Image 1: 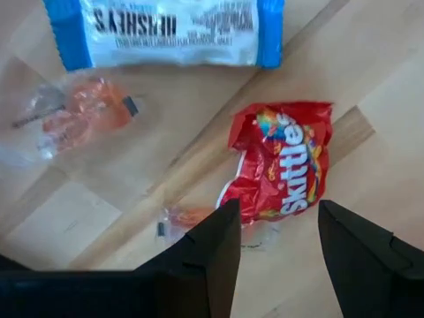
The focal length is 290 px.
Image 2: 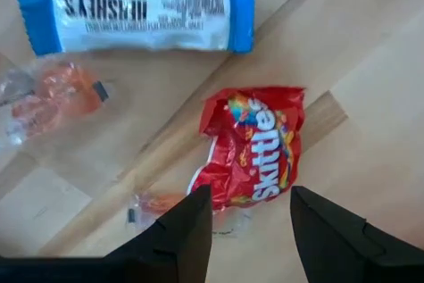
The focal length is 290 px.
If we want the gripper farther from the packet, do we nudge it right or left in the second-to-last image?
Right.
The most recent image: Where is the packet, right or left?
Left.
